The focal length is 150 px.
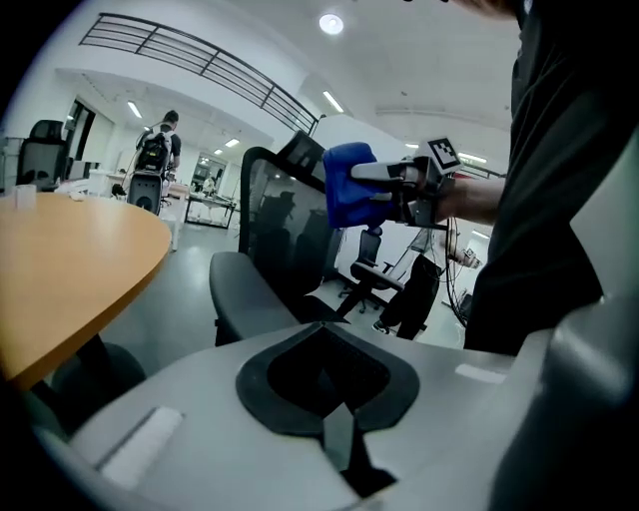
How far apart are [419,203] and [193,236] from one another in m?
3.055

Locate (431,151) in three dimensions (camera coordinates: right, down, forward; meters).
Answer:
(0.173, -0.156, 0.179)

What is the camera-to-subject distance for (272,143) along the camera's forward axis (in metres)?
3.207

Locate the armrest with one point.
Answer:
(241, 294)

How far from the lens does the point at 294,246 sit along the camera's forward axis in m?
0.625

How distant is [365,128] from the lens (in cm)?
262.5

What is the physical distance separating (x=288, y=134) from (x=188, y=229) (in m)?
3.150

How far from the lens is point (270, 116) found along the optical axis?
270.8 centimetres

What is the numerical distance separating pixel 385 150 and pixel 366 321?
113.90 inches

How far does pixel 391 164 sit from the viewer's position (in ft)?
0.665

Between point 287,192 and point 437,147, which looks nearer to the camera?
point 437,147

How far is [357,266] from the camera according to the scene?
2.218 feet

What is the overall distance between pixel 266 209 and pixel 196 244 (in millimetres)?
2247

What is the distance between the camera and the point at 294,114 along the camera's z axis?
126.20 inches

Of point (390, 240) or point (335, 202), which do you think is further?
point (390, 240)

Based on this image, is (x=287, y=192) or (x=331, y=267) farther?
(x=331, y=267)

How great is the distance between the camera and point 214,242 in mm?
2287

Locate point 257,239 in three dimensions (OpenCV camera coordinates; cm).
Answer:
(-22.4, -3.8, 49.9)
